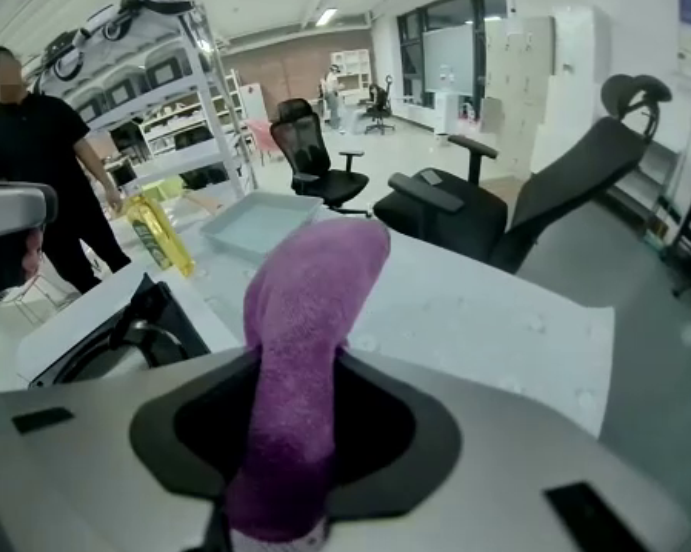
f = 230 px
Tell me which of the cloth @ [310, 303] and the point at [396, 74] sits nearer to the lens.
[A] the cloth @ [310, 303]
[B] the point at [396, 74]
A
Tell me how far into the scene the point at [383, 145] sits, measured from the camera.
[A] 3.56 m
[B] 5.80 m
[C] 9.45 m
A
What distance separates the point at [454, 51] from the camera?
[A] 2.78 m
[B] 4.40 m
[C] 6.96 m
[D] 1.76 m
A
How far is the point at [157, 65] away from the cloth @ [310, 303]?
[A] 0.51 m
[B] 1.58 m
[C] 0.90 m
B
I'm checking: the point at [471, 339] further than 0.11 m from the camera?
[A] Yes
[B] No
A
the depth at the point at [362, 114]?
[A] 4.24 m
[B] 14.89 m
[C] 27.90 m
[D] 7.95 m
A
